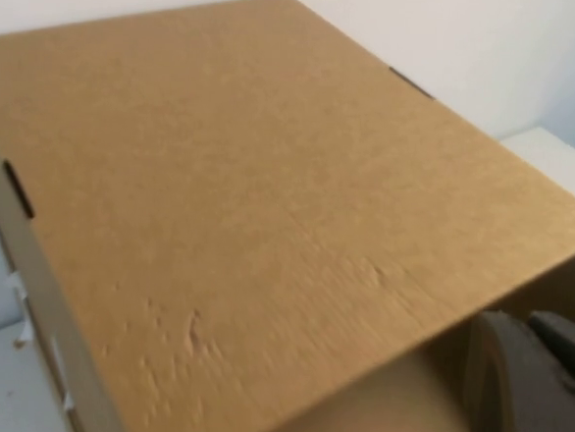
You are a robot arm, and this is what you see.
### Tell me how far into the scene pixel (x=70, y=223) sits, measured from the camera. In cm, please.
Its depth is about 29.5 centimeters.

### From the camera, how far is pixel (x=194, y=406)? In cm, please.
The depth is 22.7 centimeters.

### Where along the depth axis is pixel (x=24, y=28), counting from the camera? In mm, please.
Roughly 431 millimeters.

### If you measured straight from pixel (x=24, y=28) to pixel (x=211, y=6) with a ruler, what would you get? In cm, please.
Straight line: 14.5 centimeters.

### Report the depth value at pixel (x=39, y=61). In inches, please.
15.8 inches.

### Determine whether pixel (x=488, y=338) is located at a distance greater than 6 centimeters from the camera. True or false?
True.

